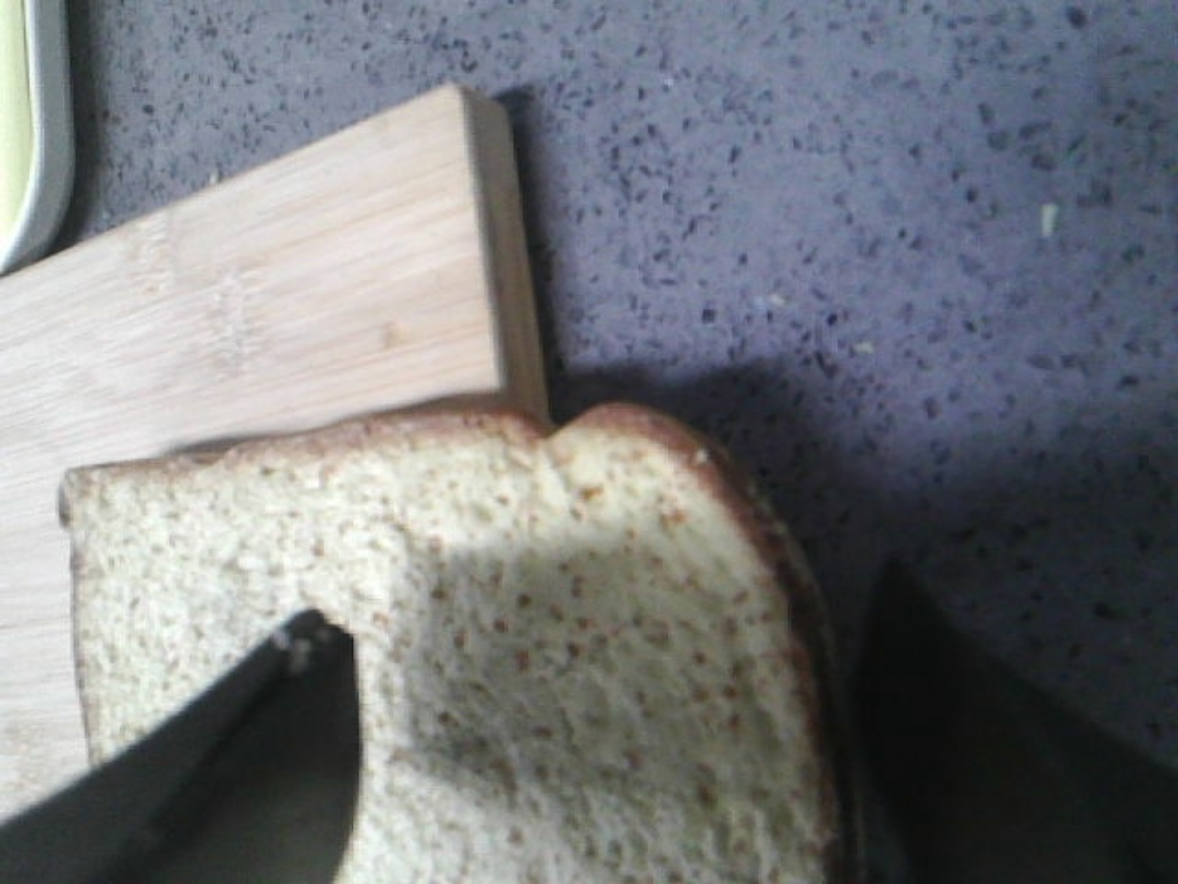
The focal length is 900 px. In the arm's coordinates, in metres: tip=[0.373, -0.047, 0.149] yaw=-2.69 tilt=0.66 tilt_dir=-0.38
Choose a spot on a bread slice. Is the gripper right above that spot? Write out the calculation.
Bread slice: pixel (582, 617)
Spot straight below the gripper: (633, 660)
Error right in the picture: about -0.009 m
Error up in the picture: about 0.005 m
Picture right, in the arm's axes = (cos(yaw), sin(yaw)) = (cos(-2.69), sin(-2.69)) = (-0.900, -0.436)
Picture up, in the arm's axes = (-sin(yaw), cos(yaw)) = (0.436, -0.900)
Move = error right * picture right + error up * picture up = -0.009 * (-0.900, -0.436) + 0.005 * (0.436, -0.900) = (0.010, -0.001) m
Goal = tip + move = (0.373, -0.047) + (0.010, -0.001) = (0.383, -0.048) m
Distance to move = sqrt(0.010^2 + (-0.001)^2) = 0.010 m
Lined up (within 0.02 m)? 0.010 < 0.02, so yes
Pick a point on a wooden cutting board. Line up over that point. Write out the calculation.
Wooden cutting board: pixel (341, 280)
Spot straight below the gripper: (633, 660)
Error right in the picture: about -0.067 m
Error up in the picture: about 0.066 m
Picture right, in the arm's axes = (cos(yaw), sin(yaw)) = (cos(-2.69), sin(-2.69)) = (-0.900, -0.436)
Picture up, in the arm's axes = (-sin(yaw), cos(yaw)) = (0.436, -0.900)
Move = error right * picture right + error up * picture up = -0.067 * (-0.900, -0.436) + 0.066 * (0.436, -0.900) = (0.089, -0.030) m
Goal = tip + move = (0.373, -0.047) + (0.089, -0.030) = (0.462, -0.077) m
Distance to move = sqrt(0.089^2 + (-0.030)^2) = 0.094 m
Lined up already (within 0.02 m)? 0.094 >= 0.02, so no
